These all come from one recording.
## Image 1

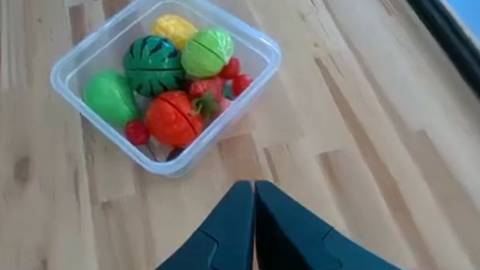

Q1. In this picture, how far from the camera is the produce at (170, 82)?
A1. 36.7 cm.

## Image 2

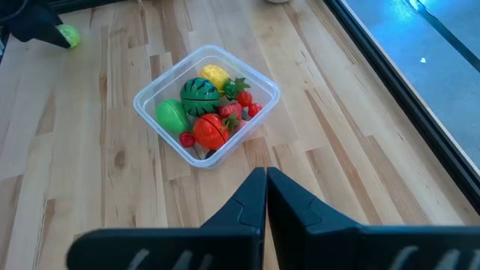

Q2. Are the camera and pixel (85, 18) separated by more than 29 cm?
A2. Yes.

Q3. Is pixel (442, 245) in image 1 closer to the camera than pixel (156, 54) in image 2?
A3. Yes.

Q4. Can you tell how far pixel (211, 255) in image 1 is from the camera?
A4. 6.6 cm.

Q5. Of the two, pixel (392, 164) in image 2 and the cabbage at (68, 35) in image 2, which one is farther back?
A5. The cabbage at (68, 35) in image 2.

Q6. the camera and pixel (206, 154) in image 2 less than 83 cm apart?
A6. Yes.

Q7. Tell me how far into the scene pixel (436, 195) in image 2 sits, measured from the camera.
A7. 34.3 cm.

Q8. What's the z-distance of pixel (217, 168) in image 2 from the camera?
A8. 37.7 cm.

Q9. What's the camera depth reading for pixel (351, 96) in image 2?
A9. 42.7 cm.

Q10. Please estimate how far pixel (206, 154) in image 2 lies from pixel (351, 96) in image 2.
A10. 26.8 cm.

